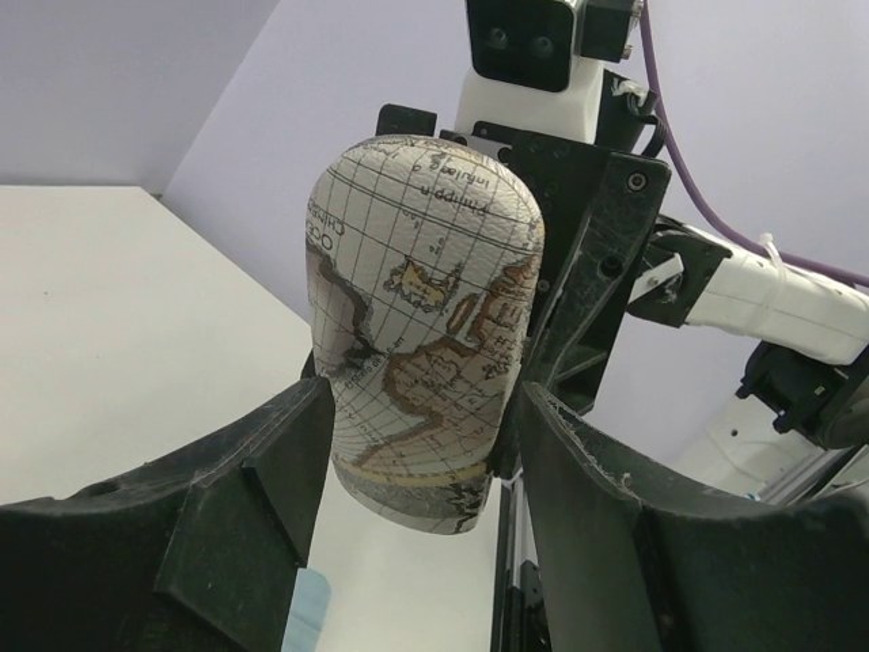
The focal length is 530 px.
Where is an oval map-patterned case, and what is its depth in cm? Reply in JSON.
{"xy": [427, 231], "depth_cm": 11.7}
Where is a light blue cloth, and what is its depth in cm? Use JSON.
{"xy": [312, 594], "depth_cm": 43.0}
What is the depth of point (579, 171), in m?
0.20
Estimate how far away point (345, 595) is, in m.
0.45
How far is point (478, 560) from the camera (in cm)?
61.8
